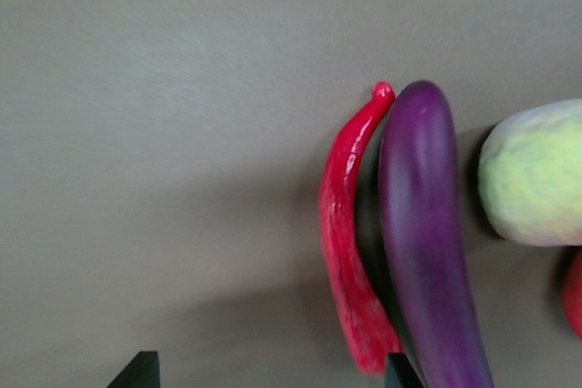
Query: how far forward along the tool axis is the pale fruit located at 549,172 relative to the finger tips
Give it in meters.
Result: 0.005 meters
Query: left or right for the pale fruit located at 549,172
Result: Right
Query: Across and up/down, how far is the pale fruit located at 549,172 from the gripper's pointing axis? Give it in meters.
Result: 0.118 meters right; 0.081 meters up
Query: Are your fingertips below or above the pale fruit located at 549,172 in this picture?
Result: Below
